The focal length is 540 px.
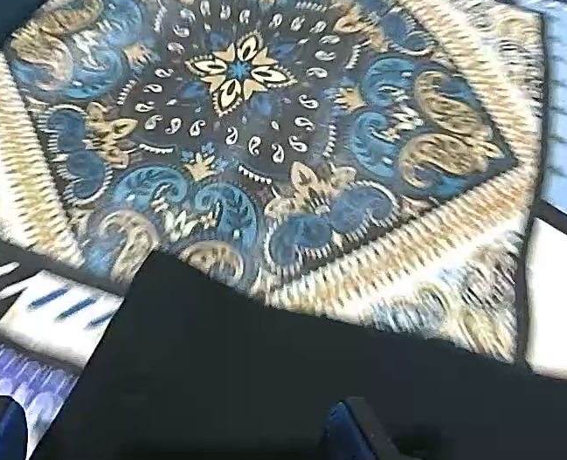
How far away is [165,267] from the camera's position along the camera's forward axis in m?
0.161

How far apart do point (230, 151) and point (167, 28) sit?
6.3 cm

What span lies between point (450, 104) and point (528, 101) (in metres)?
0.038

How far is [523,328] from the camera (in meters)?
0.165

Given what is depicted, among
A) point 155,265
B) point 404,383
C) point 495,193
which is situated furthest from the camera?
point 495,193

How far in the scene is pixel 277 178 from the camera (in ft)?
0.591

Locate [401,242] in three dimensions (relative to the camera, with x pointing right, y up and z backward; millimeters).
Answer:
(39, -4, -175)

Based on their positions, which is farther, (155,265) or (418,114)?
(418,114)

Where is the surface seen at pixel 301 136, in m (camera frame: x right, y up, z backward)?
(0.007, 0.032, -0.185)

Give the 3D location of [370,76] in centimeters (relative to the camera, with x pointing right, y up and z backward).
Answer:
(3.4, 5.6, -19.3)

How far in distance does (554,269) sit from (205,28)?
15.8 cm

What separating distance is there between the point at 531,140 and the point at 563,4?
0.339 feet

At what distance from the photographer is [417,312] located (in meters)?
0.166

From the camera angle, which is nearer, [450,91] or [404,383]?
[404,383]

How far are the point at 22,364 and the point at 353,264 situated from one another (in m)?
0.105

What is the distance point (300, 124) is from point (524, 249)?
0.091 meters

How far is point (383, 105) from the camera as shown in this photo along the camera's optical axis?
190mm

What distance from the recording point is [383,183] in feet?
0.593

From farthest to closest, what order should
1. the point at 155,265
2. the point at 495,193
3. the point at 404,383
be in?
the point at 495,193 > the point at 155,265 > the point at 404,383

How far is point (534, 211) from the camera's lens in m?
0.185

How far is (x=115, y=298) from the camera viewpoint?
0.158 metres

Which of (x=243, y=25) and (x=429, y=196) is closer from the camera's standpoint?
(x=429, y=196)

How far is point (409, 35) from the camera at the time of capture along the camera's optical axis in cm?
20.0
